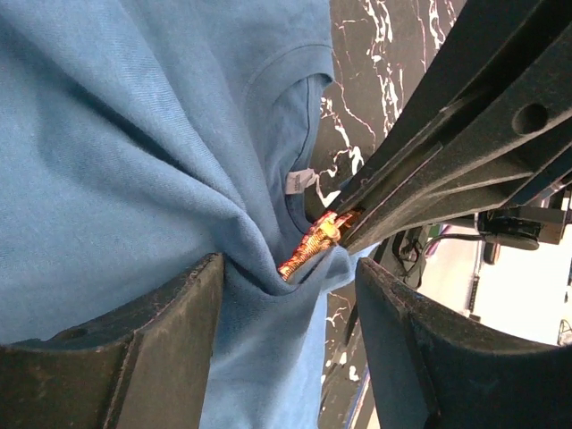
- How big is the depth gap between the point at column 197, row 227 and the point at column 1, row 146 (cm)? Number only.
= 3.0
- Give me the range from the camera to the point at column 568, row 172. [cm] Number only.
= 15.0
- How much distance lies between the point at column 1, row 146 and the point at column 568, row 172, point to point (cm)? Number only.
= 20.3
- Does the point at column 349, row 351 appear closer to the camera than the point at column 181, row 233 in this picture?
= no
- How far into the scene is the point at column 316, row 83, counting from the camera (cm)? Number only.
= 23.9
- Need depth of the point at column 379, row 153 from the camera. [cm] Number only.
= 14.3
